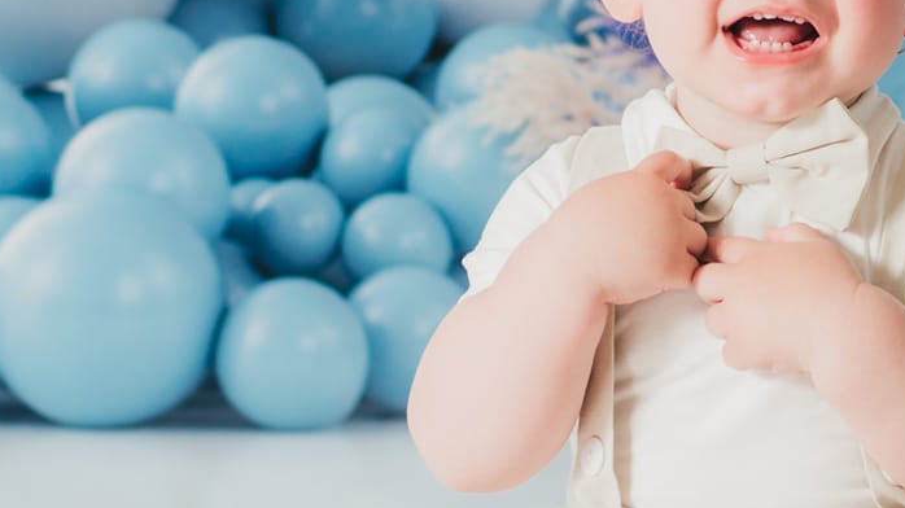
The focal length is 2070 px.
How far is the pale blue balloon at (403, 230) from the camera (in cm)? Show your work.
Edge pixels: (340, 238), (452, 238)
Physical size ≈ 10.7 cm
Size in the image = 452 - 340 = 112 px
Distance = focal length * physical size / size in the image = 2070 * 10.7 / 112 = 197.8 cm
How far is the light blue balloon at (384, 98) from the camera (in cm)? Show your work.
Edge pixels: (326, 95), (433, 106)
Physical size ≈ 11.1 cm
Size in the image = sqrt((433 - 326)^2 + (106 - 95)^2) = 108 px
Distance = focal length * physical size / size in the image = 2070 * 11.1 / 108 = 212.8 cm
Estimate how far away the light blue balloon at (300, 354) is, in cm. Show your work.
Edge pixels: (213, 356), (369, 356)
Physical size ≈ 13.8 cm
Size in the image = 369 - 213 = 156 px
Distance = focal length * physical size / size in the image = 2070 * 13.8 / 156 = 183.1 cm
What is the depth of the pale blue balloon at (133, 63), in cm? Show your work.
Edge pixels: (71, 59), (195, 59)
Physical size ≈ 12.7 cm
Size in the image = 195 - 71 = 124 px
Distance = focal length * physical size / size in the image = 2070 * 12.7 / 124 = 212.0 cm
